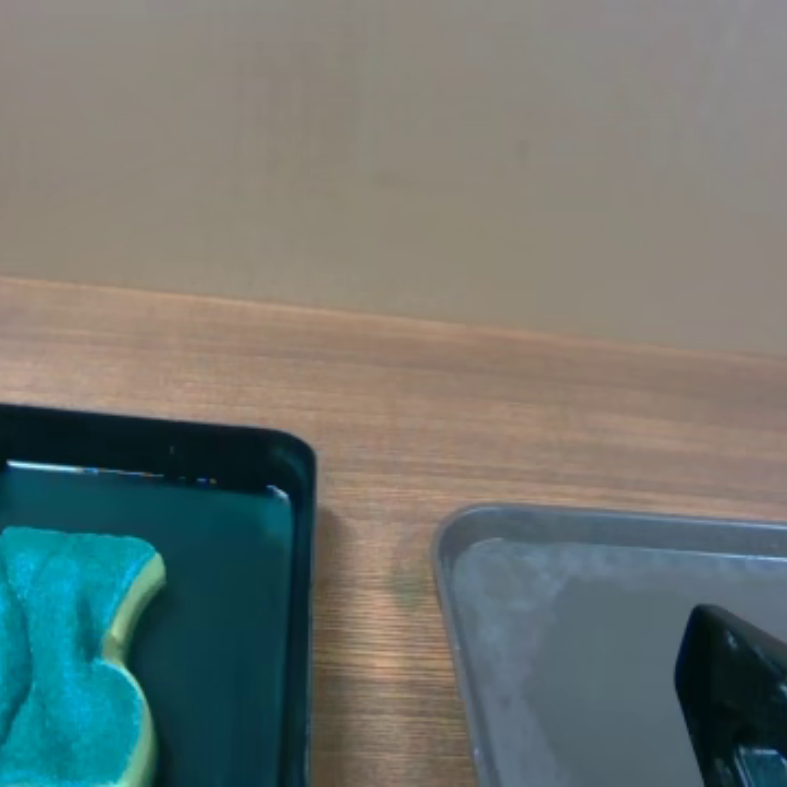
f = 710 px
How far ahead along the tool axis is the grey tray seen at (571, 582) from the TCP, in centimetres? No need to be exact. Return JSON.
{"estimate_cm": 20}
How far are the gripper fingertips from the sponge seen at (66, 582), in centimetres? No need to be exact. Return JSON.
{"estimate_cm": 21}
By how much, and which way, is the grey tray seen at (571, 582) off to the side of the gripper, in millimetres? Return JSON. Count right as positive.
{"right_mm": 122}
